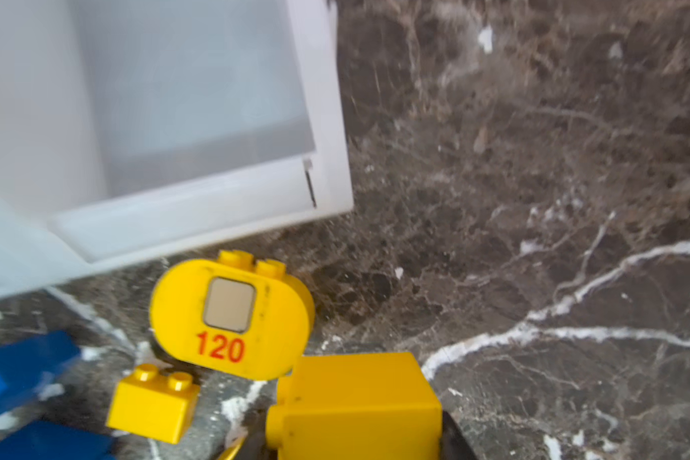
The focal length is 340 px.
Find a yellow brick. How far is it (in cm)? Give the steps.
Position in the image: (153, 404)
Edges: (116, 391), (193, 412)
Size in the image = √((193 - 116)² + (412 - 391)²) = 80 px
Physical size ≈ 3.4 cm
Distance = focal length × physical size / size in the image = 340 × 3.4 / 80 = 14.4 cm
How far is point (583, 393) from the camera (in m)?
0.173
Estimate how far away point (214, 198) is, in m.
0.129
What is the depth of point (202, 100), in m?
0.165
